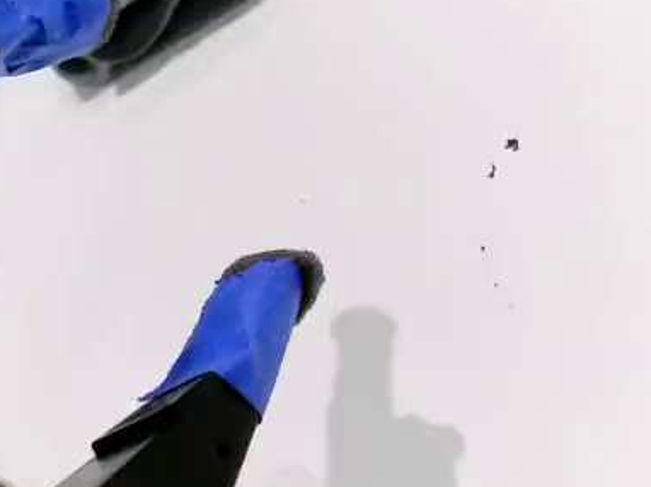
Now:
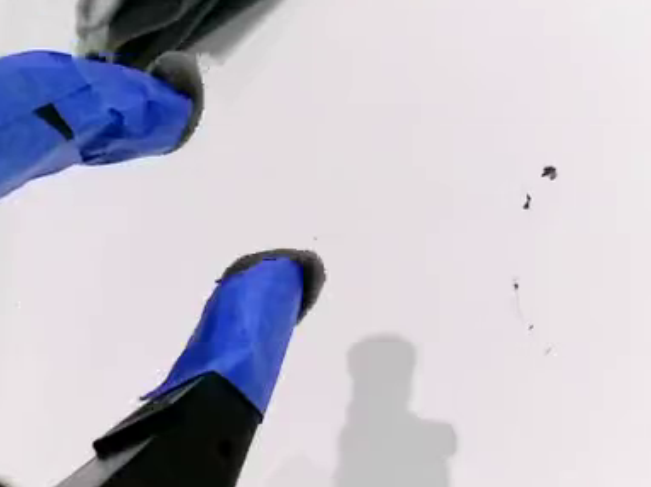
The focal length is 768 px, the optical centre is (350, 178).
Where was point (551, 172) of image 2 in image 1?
[514, 145]
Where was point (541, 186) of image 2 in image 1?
[505, 157]
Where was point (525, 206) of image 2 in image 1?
[490, 175]
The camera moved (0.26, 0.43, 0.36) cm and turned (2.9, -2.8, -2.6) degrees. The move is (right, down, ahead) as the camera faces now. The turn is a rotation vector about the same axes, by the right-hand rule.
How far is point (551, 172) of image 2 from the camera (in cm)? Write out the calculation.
Match in image 1: (514, 145)
Lens distortion: small
With the camera's turn undone = (514, 145) rotated by (-2.9, 2.8, 2.6) degrees = (554, 192)
Shift in y = 192 - 172 = 20 px
Pixels from centre = 192 - 178 = 14 px
Depth = (focal length * move down - pixels from centre * move ahead) / shift = (768 * 0.43 - 14 * 0.36) / 20 = (330.24 - 5.04) / 20 = 325.2 / 20 = 16.3 cm
